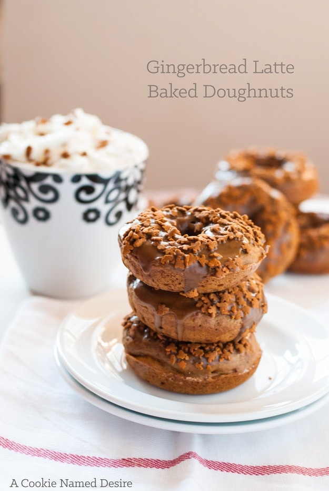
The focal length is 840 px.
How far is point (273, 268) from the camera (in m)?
0.629
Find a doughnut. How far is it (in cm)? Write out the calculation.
Location: (191, 248)
Endpoints: (119, 245), (265, 251)
Apparent span = √((265 - 119)² + (251 - 245)²) = 146 px
Real span ≈ 7.7 cm
Depth = focal length · real span / apparent span = 840 · 7.7 / 146 = 44.3 cm
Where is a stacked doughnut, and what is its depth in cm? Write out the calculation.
Location: (193, 297)
Endpoints: (188, 206), (196, 392)
Apparent span = √((196 - 188)² + (392 - 206)²) = 186 px
Real span ≈ 10.1 cm
Depth = focal length · real span / apparent span = 840 · 10.1 / 186 = 45.6 cm
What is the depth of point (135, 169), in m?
0.591
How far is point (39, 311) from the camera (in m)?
0.568
